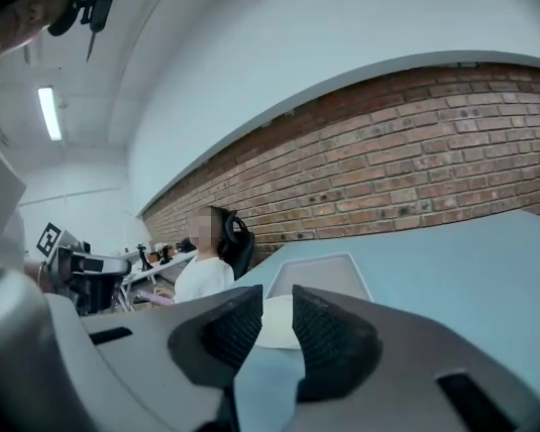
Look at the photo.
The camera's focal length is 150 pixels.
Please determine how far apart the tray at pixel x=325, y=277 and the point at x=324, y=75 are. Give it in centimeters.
My estimate is 73.3 cm.
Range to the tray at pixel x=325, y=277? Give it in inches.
15.1 in from the camera.
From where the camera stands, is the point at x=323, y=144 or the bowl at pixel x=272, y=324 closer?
Looks like the bowl at pixel x=272, y=324.
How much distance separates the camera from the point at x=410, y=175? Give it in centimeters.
I'd say 46.6 cm.
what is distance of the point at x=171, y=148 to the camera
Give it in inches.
About 47.9 in from the camera.
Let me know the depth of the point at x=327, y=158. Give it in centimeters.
About 65.2 cm.
